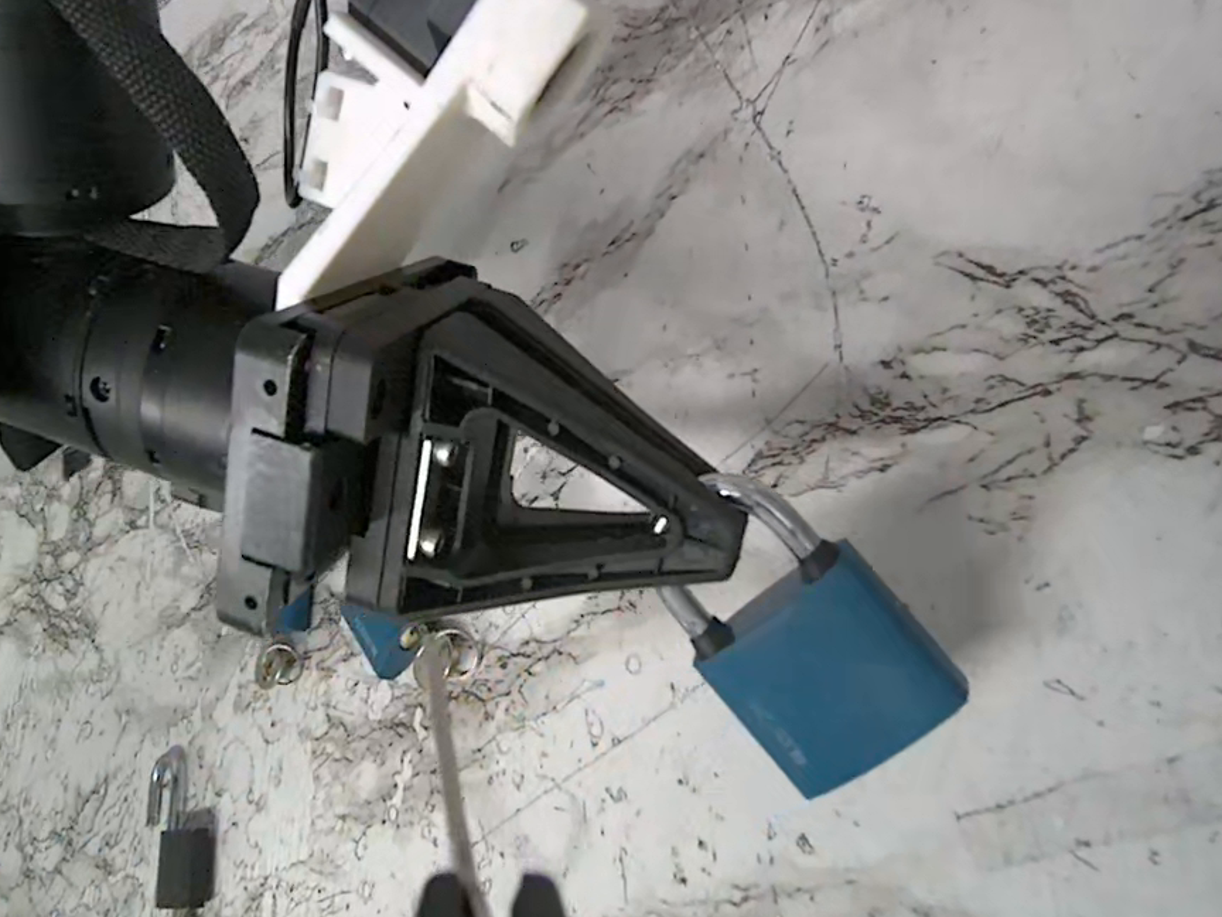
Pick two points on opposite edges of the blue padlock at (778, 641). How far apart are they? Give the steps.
Actual size ≈ 4.2 cm
Opposite edges: (718, 694), (868, 564)
Apparent size = √((868 - 718)² + (694 - 564)²) = 198 px
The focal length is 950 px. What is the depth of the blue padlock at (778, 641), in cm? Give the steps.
Depth = focal length × actual size / apparent size = 950 × 4.2 / 198 = 20.2 cm
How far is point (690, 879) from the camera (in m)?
0.255
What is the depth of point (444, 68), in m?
0.189
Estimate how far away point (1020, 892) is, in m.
0.205
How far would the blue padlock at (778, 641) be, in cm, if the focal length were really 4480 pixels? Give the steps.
Depth = focal length × actual size / apparent size = 4480 × 4.2 / 198 = 95.0 cm
